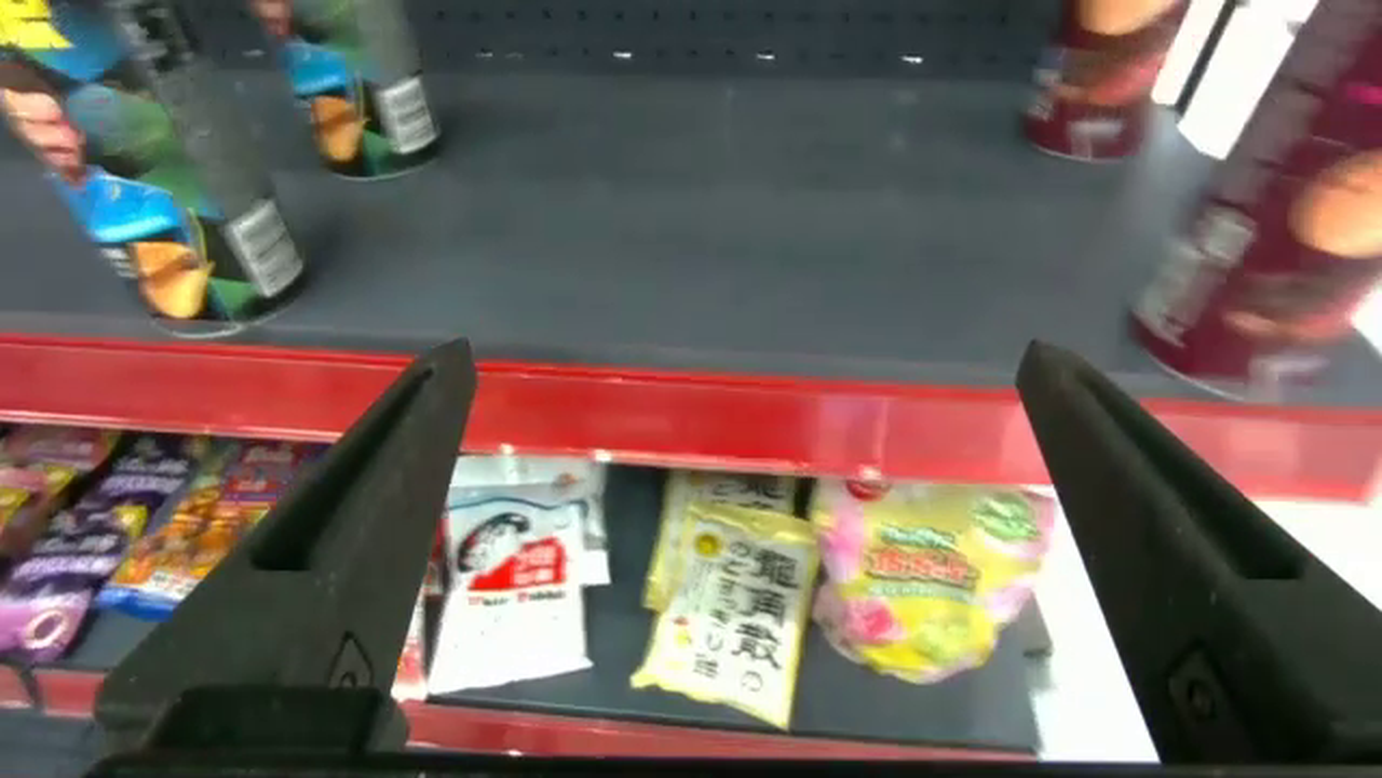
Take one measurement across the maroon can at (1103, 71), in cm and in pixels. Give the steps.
Actual size ~ 5.7 cm
Endpoints: (1044, 52), (1151, 87)
Apparent size = sqrt((1151 - 1044)**2 + (87 - 52)**2) = 113 px
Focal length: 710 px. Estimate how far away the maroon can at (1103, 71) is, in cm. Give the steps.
Depth = focal length * actual size / apparent size = 710 * 5.7 / 113 = 35.8 cm
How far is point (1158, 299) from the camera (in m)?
0.274
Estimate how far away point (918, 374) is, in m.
0.273
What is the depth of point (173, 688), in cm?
6.3
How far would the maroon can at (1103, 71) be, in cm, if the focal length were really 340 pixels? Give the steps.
Depth = focal length * actual size / apparent size = 340 * 5.7 / 113 = 17.2 cm
